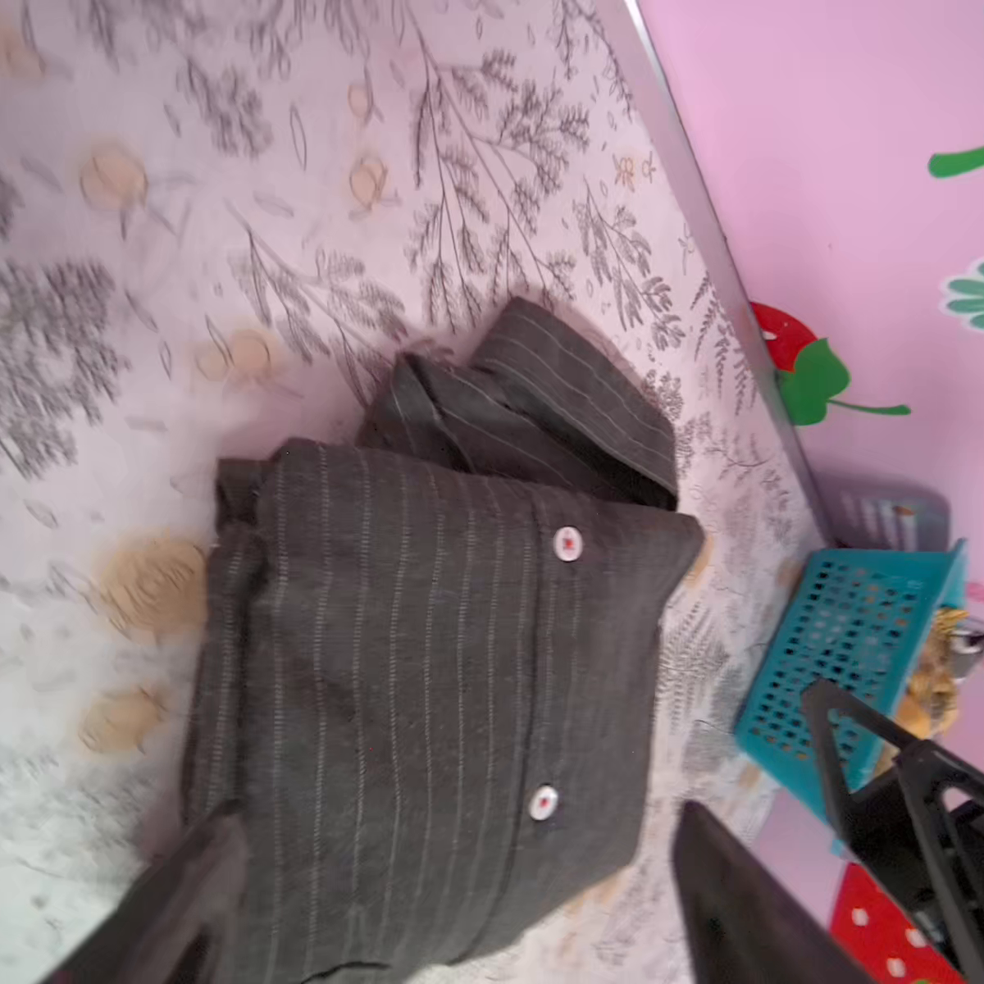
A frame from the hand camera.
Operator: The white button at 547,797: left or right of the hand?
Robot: right
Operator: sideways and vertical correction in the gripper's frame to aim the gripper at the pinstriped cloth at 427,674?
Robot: left: 0.009 m, down: 0.027 m
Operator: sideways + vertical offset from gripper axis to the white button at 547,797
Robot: right: 0.033 m, down: 0.092 m
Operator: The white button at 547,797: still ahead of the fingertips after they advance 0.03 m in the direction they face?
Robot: yes
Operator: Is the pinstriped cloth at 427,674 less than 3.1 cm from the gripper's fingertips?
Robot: no
